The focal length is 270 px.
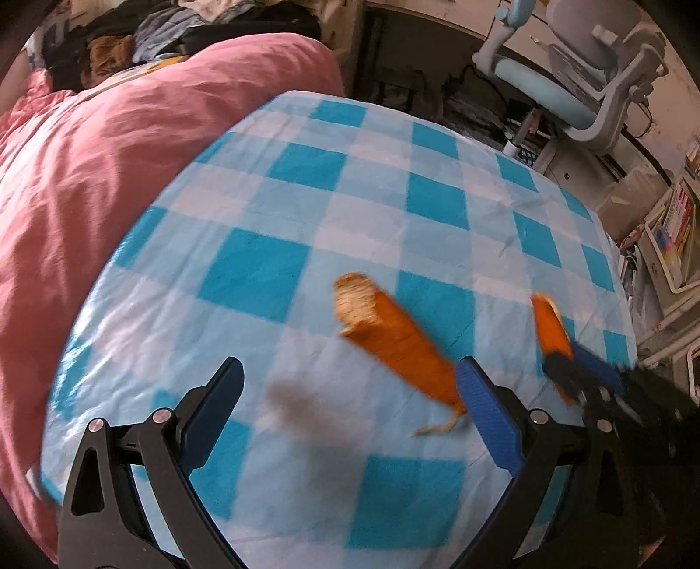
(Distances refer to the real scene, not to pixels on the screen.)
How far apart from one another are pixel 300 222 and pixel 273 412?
0.386 ft

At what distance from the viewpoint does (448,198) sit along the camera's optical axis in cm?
21.2

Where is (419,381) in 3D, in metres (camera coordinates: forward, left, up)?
(0.120, -0.034, -0.046)

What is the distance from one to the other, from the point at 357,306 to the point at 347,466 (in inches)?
3.11

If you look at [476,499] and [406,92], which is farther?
[406,92]

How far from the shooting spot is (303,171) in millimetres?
199

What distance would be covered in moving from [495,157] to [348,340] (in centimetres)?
29.5

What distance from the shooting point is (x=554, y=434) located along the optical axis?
0.173 feet

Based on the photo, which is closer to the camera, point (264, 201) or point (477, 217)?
point (264, 201)

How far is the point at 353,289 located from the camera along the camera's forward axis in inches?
5.34

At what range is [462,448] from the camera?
0.12 m

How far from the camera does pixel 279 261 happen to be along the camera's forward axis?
0.509ft

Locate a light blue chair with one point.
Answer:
(582, 79)

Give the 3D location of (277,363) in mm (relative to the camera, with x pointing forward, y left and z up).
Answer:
(126, 35, -39)

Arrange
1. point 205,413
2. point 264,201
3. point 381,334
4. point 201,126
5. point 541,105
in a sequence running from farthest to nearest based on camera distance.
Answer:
1. point 541,105
2. point 201,126
3. point 264,201
4. point 381,334
5. point 205,413

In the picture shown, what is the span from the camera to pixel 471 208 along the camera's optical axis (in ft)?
0.69

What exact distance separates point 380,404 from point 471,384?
0.05 m

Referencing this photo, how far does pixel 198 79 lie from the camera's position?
215mm

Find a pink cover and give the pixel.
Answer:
[110, 166]
